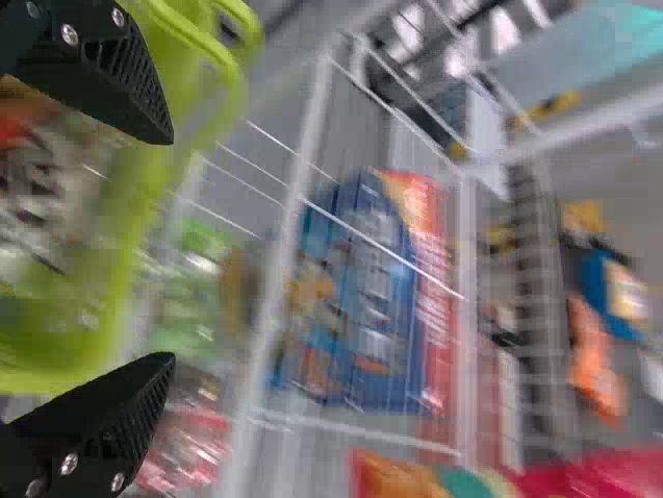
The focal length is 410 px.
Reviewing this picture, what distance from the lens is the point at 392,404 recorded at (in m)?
0.416

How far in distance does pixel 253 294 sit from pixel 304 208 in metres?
0.123

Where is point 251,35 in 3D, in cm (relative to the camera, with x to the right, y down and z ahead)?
(-4.6, -12.1, 23.2)

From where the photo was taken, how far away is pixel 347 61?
2.008 meters

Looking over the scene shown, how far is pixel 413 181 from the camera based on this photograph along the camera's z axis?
1.613 ft

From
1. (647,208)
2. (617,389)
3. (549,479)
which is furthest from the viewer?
(647,208)

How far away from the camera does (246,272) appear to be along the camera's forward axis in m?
0.517

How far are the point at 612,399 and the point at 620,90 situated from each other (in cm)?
126.6

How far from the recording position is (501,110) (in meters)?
2.005

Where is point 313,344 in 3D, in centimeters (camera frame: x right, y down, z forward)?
(-1.9, 10.3, 44.5)

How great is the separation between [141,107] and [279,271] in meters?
0.173

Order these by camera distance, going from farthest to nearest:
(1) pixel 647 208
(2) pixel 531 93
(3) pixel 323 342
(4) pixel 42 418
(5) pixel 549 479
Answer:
(2) pixel 531 93 → (1) pixel 647 208 → (3) pixel 323 342 → (5) pixel 549 479 → (4) pixel 42 418

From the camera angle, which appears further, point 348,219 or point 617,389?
point 617,389

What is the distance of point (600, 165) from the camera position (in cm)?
151.6

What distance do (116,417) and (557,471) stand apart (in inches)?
11.16

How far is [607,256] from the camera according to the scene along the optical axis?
1.379m

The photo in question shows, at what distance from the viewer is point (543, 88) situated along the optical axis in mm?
2033

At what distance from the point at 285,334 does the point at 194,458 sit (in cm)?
23.3

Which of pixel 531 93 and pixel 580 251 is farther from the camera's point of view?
pixel 531 93

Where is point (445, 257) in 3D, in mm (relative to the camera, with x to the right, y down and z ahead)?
(135, 10, 483)

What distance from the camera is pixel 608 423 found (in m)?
1.154

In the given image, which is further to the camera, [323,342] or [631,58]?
[631,58]

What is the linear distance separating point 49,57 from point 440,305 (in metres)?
0.414
